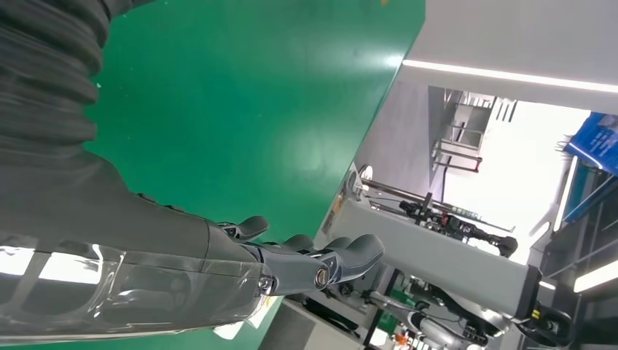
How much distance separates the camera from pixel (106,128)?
Pixel (106,128) sits about 306 millimeters away.
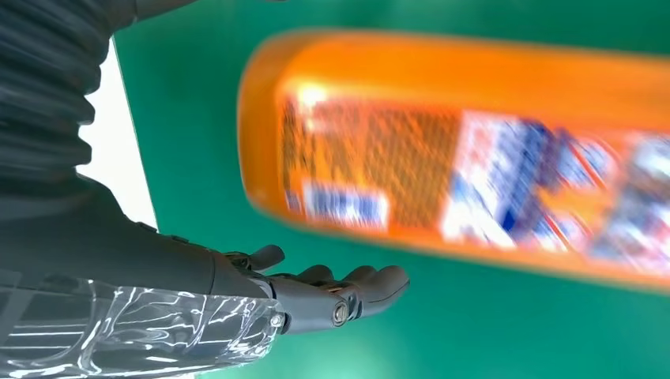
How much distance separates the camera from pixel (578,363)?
Pixel (578,363) sits about 214 millimeters away.
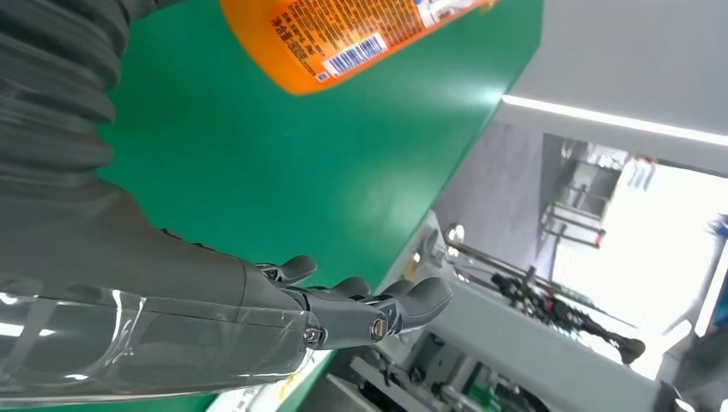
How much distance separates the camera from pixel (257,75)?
Pixel (257,75) sits about 381 millimeters away.
